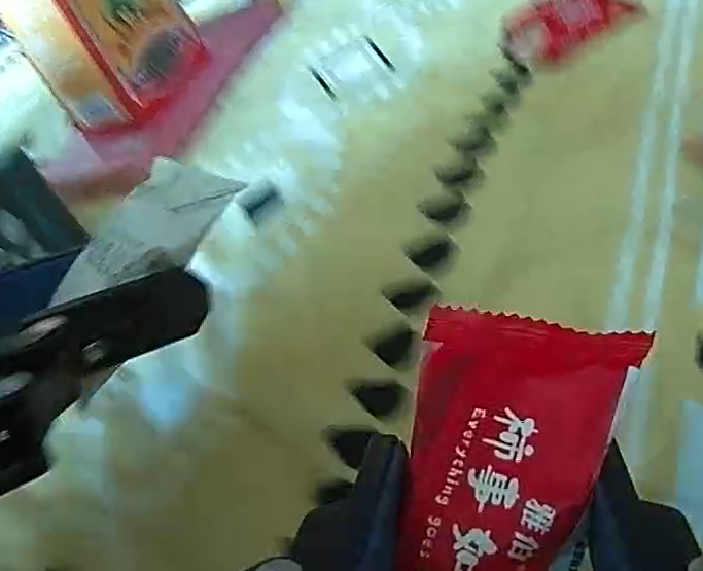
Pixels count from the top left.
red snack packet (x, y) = (x=496, y=505)
